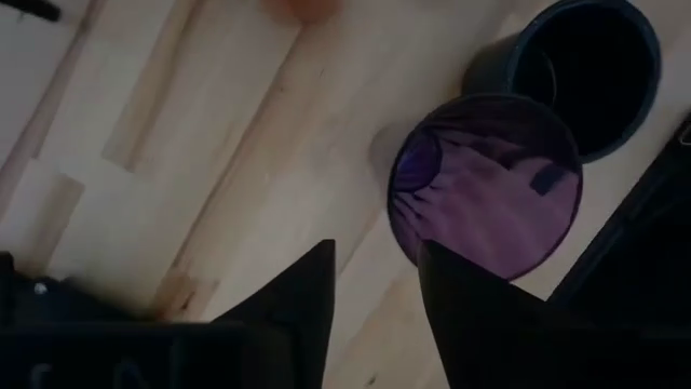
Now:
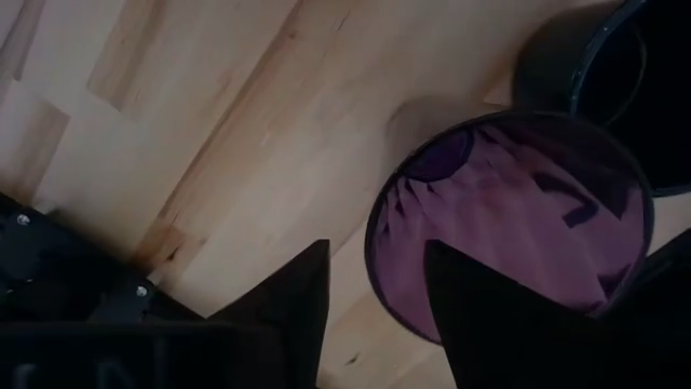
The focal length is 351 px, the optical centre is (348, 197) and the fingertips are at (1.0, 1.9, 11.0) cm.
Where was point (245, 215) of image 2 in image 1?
[254, 252]
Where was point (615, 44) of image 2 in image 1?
[528, 65]
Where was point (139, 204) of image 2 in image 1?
[152, 258]
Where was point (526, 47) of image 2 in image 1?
[466, 76]
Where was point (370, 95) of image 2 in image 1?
[352, 127]
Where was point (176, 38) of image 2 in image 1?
[182, 104]
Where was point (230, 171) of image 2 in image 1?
[237, 213]
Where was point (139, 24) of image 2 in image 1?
[150, 97]
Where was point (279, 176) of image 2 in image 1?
[281, 211]
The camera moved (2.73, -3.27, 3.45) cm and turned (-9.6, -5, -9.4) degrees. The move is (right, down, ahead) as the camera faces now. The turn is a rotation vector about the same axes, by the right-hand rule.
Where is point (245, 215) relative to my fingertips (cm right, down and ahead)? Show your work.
Match in image 1: (254, 252)
Lens distortion: small
Without the rotation = (254, 252) rotated by (9.6, 5, 9.4) degrees = (284, 179)
Disparity in x = 284 − 245 = 39 px
Pixels from centre = 284 − 348 = -64 px
Depth = (focal length × move right − pixels from centre × move ahead) ÷ disparity = (351 × 2.73 − (-64) × 3.45) ÷ 39 = (958.23 − (-220.8)) ÷ 39 = 1179.03 ÷ 39 = 30.2 cm
Right of the camera = (x − centre x) × depth ÷ focal length = (245 − 348) × 30.2 ÷ 351 = -8.9 cm
Down from the camera = (y − centre y) × depth ÷ focal length = (215 − 197) × 30.2 ÷ 351 = 1.5 cm
From the fingertips = (right, down, depth) − fingertips = (-8.9, 1.5, 30.2) − (1.0, 1.9, 11.0) = (-9.9, -0.4, 19.2) cm
Between the fingers? no
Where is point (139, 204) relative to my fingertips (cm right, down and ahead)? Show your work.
Match in image 1: (152, 258)
Lens distortion: small
Without the rotation = (152, 258) rotated by (9.6, 5, 9.4) degrees = (189, 169)
Disparity in x = 189 − 139 = 50 px
Pixels from centre = 189 − 348 = -159 px
Depth = (focal length × move right − pixels from centre × move ahead) ÷ disparity = (351 × 2.73 − (-159) × 3.45) ÷ 50 = (958.23 − (-548.55)) ÷ 50 = 1506.78 ÷ 50 = 30.1 cm
Right of the camera = (x − centre x) × depth ÷ focal length = (139 − 348) × 30.1 ÷ 351 = -17.9 cm
Down from the camera = (y − centre y) × depth ÷ focal length = (204 − 197) × 30.1 ÷ 351 = 0.6 cm
From the fingertips = (right, down, depth) − fingertips = (-17.9, 0.6, 30.1) − (1.0, 1.9, 11.0) = (-18.9, -1.3, 19.1) cm
Between the fingers? no
